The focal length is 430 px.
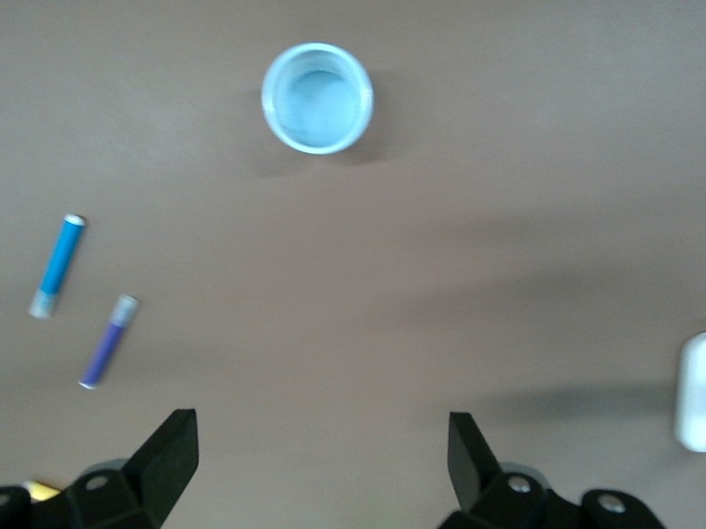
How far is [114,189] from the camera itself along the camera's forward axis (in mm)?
474

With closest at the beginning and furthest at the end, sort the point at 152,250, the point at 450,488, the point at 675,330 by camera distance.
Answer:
the point at 152,250 → the point at 675,330 → the point at 450,488

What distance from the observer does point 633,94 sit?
46.2cm

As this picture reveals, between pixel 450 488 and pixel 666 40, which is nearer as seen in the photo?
pixel 666 40

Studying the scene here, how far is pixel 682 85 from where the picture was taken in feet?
1.51

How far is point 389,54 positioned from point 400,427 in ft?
1.48

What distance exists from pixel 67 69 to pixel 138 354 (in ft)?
1.07

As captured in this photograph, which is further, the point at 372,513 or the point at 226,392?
the point at 372,513

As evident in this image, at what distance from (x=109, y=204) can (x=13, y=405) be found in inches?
11.78

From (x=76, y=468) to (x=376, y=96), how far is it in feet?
2.01

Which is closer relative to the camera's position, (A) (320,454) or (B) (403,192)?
(B) (403,192)

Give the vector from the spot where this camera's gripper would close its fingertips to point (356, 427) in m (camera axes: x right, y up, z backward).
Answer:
(0.012, -0.151, -0.395)

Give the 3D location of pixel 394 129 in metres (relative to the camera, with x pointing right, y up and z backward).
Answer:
(0.042, 0.150, -0.466)

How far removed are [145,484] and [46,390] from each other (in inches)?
21.57

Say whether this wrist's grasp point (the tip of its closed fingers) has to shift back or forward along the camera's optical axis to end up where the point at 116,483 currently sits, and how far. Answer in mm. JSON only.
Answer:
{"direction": "back", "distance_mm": 57}

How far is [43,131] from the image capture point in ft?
1.50

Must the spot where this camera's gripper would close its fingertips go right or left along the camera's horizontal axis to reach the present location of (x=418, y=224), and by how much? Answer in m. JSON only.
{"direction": "right", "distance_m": 0.083}

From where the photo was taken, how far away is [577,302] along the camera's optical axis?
52.2cm

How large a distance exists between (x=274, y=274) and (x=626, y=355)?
457 mm

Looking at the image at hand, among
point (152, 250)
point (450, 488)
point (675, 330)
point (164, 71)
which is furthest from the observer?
point (450, 488)

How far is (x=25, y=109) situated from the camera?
1.480 feet

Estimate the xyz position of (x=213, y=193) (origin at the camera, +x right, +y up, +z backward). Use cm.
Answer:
(-16.0, 8.2, -47.8)

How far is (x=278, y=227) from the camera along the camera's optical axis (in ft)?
1.61

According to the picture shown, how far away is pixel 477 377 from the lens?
545 millimetres

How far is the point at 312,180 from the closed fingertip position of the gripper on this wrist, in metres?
0.35

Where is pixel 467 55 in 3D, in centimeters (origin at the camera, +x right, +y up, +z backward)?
(11.8, 22.3, -44.8)

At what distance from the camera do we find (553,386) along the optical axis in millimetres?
552
